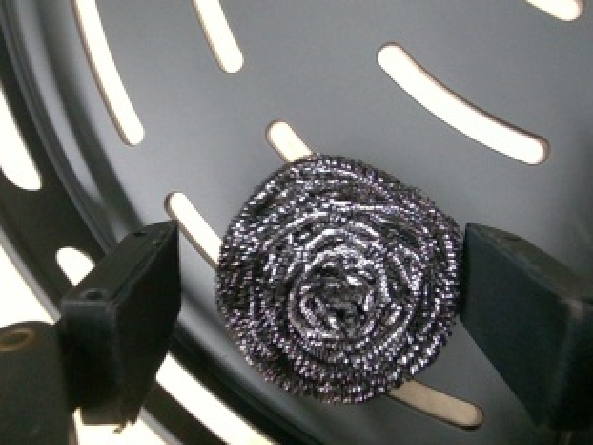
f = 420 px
Operator: Please work out how wide the scourer seen at 342,274 is.
Robot: About 0.056 m
Operator: distance from camera to the scourer seen at 342,274?
Robot: About 0.092 m
